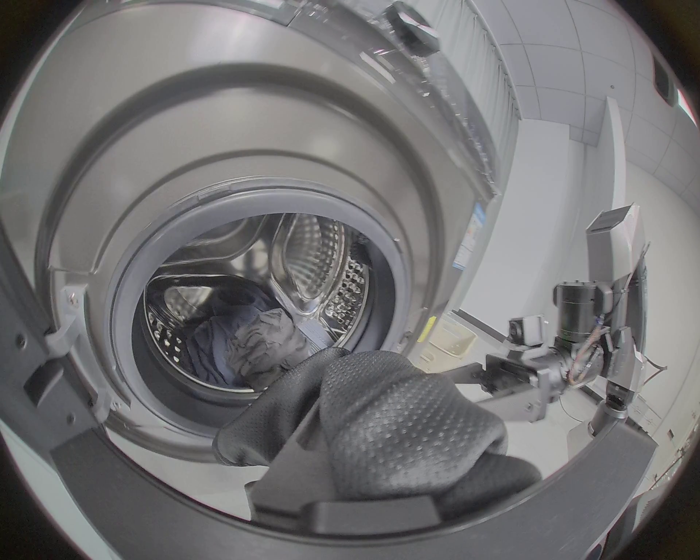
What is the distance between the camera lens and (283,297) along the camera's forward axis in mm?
472

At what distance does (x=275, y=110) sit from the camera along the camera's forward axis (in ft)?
0.280

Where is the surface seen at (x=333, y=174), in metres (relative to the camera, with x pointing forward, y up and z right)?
(0.127, 0.076, -0.011)

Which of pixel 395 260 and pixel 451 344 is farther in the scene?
pixel 451 344

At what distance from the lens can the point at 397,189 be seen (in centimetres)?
16.3

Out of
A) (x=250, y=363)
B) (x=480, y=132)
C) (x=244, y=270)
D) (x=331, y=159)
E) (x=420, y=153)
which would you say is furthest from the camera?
(x=244, y=270)

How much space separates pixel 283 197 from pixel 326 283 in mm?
435

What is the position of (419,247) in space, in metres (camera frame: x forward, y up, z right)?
(0.218, 0.038, 0.084)

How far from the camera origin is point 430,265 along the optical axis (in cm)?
24.7

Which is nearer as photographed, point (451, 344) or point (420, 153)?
point (420, 153)

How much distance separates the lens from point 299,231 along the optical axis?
431mm

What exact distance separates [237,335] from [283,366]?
10.0 cm

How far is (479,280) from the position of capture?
2.090 m

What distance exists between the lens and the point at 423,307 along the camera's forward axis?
290mm

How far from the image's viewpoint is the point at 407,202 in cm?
17.6

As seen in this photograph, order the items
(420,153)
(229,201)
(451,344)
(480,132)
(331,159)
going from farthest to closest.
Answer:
1. (451,344)
2. (480,132)
3. (420,153)
4. (331,159)
5. (229,201)

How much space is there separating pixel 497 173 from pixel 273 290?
1.737ft

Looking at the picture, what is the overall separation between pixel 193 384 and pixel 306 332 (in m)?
0.301

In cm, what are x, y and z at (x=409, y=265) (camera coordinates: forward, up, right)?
(22.4, 1.7, 7.3)

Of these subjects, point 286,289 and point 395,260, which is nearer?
point 395,260

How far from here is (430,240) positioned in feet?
0.726

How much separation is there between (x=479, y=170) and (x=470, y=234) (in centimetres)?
10.3

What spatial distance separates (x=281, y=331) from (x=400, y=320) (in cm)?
22.2
